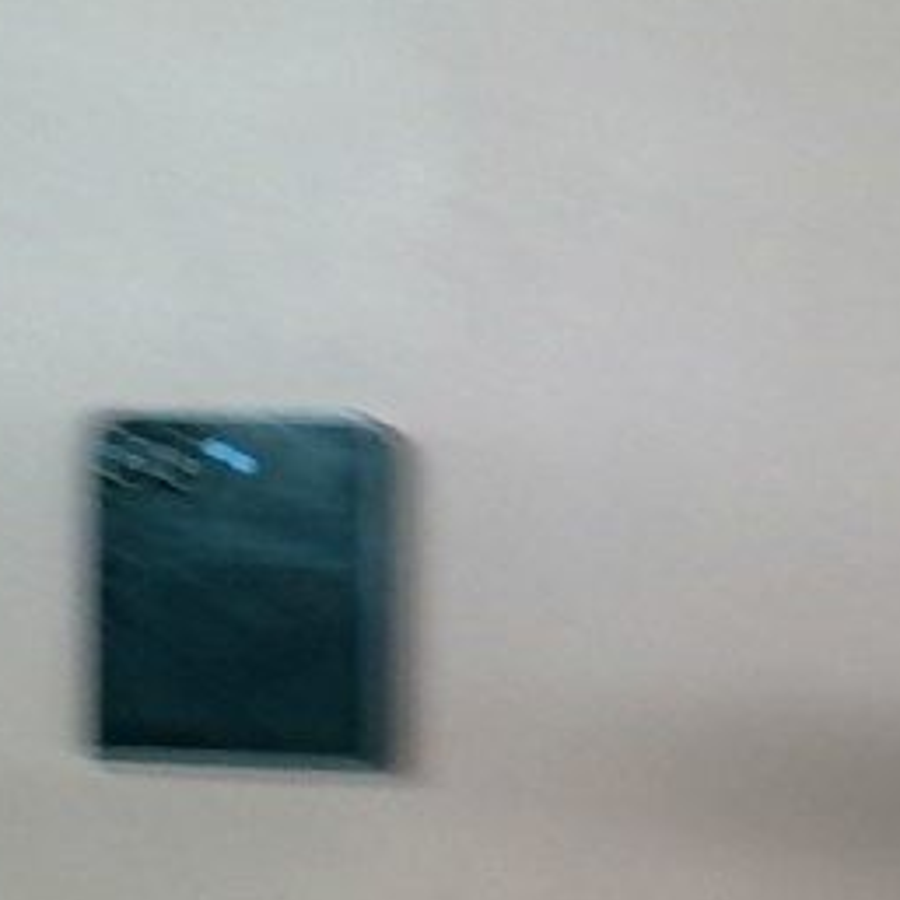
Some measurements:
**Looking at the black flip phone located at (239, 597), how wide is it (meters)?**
About 0.08 meters.

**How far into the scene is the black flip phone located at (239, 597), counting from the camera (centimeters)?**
I'd say 33 centimeters.

